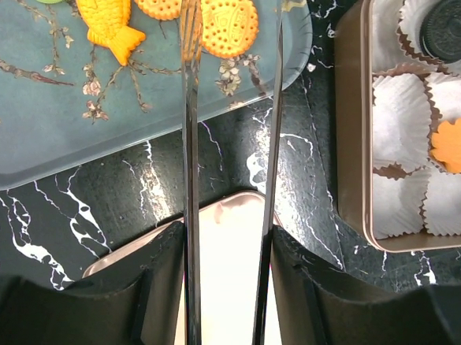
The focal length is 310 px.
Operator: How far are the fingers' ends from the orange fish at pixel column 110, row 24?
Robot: 17.8 centimetres
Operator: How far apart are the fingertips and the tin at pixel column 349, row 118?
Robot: 13.9 centimetres
